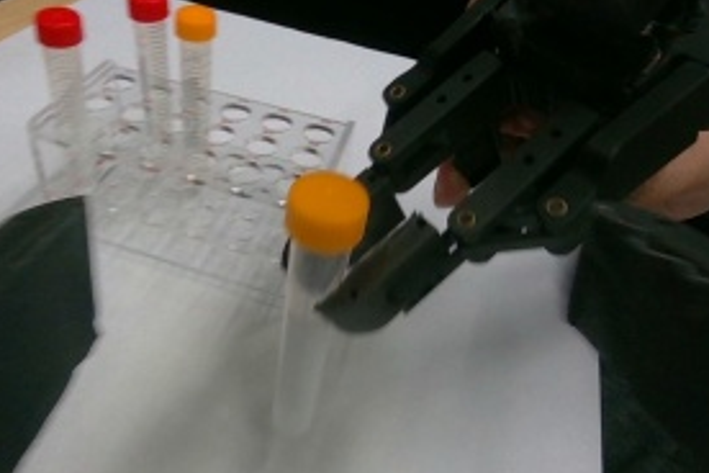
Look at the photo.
If a background remover erased everything farther away than the nearer of the red cap at column 57, row 21 and the orange cap at column 327, row 196, would the red cap at column 57, row 21 be erased?
yes

Sliding the orange cap at column 327, row 196 away from the red cap at column 57, row 21? Push it left or right, as the camera sees it?
right

If rows were numbered upward starting from the bottom edge, which of the red cap at column 57, row 21 or the orange cap at column 327, row 196 would be in a lower-numbered row?
the orange cap

If you cropped inward from the right edge of this photo, which would be cut off first, the red cap at column 57, row 21 or the orange cap at column 327, row 196?
the orange cap

Raising the minimum range of a depth filter until one of the orange cap at column 327, row 196 or the red cap at column 57, row 21 is dropped, which goes first?
the orange cap

